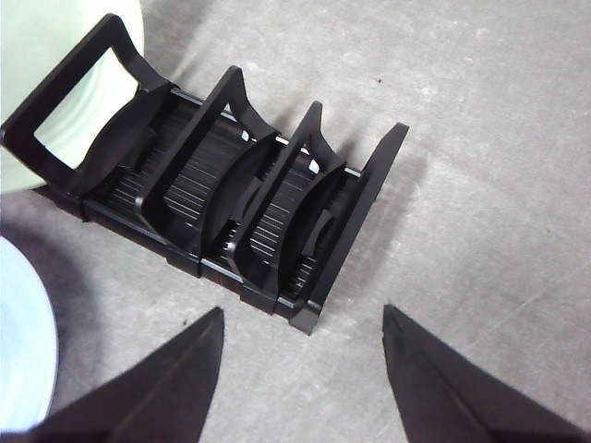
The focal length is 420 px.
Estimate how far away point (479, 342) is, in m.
0.267
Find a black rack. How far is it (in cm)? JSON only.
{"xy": [255, 211], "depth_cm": 21.0}
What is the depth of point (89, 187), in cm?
27.1
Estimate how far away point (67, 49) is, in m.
0.319
